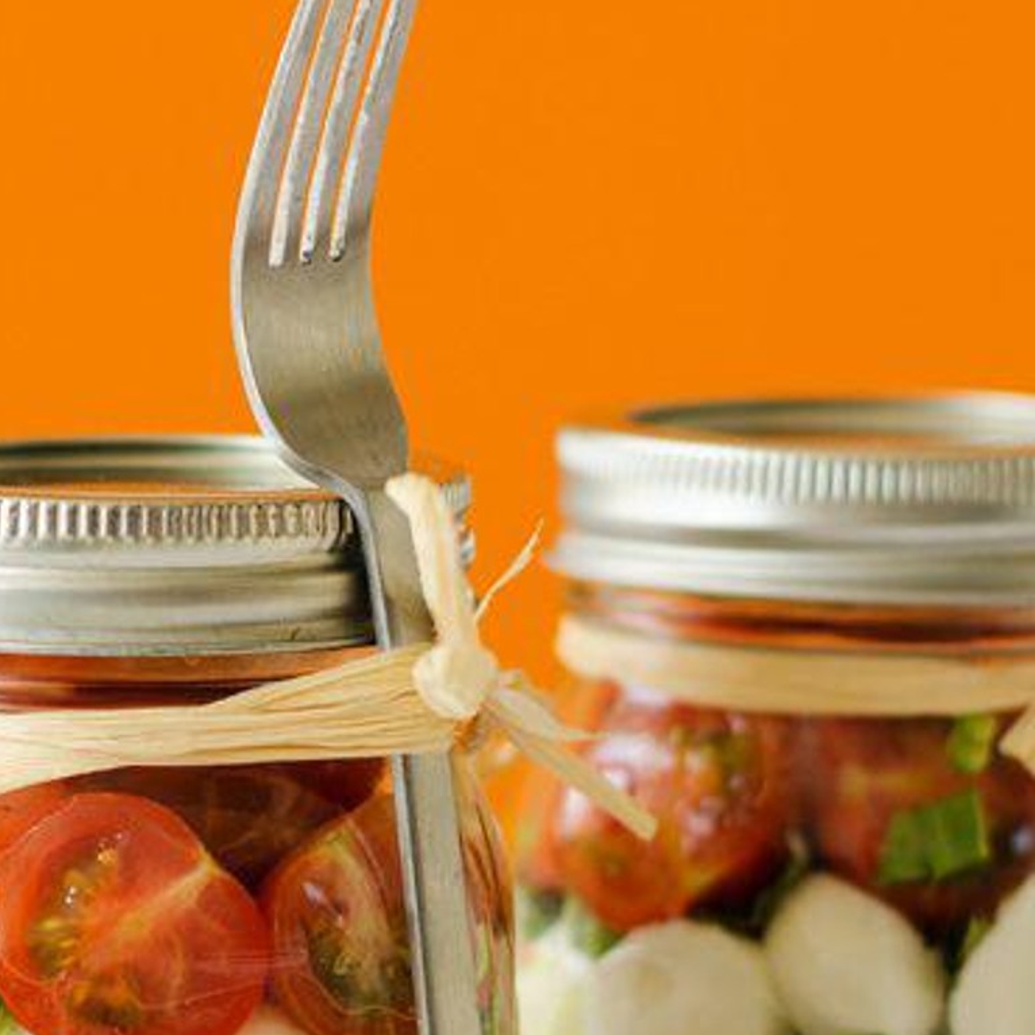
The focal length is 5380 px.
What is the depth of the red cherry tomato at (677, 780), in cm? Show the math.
Edge pixels: (524, 832), (785, 832)
Physical span ~ 2.9 cm
Apparent span = 785 - 524 = 261 px
Depth = focal length * physical span / apparent span = 5380 * 2.9 / 261 = 59.8 cm
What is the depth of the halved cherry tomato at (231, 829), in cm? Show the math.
Edge pixels: (84, 782), (318, 778)
Physical span ~ 2.3 cm
Apparent span = sqrt((318 - 84)**2 + (782 - 778)**2) = 234 px
Depth = focal length * physical span / apparent span = 5380 * 2.3 / 234 = 52.9 cm
